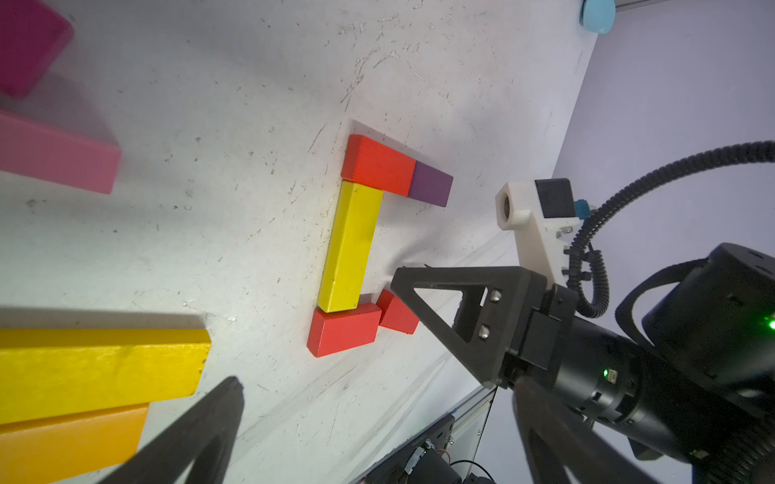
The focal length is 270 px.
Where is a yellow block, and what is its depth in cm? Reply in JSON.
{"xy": [359, 199], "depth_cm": 18.9}
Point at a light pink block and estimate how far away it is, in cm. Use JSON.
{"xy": [65, 152], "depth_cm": 8.5}
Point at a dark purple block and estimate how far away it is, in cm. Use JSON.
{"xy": [432, 182], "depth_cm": 24.2}
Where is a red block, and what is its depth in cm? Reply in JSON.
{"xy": [378, 167], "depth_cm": 19.3}
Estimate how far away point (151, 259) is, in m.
0.130
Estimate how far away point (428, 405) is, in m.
0.405
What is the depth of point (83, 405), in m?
0.115
